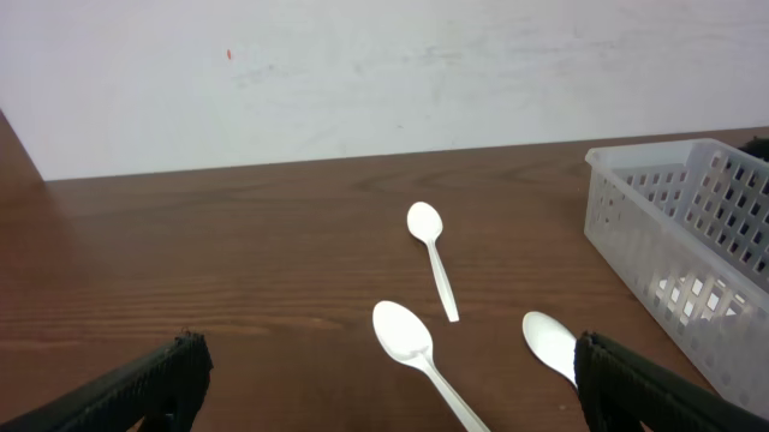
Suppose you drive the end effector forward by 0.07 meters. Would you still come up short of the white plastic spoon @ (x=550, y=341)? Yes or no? yes
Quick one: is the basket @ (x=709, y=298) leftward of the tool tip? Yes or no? no
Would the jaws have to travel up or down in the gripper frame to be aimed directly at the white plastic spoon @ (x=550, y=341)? down
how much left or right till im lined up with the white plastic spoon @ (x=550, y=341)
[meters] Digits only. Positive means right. 0.122
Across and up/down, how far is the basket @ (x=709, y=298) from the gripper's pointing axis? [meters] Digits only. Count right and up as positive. 0.204, -0.081
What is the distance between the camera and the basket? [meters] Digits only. 0.244
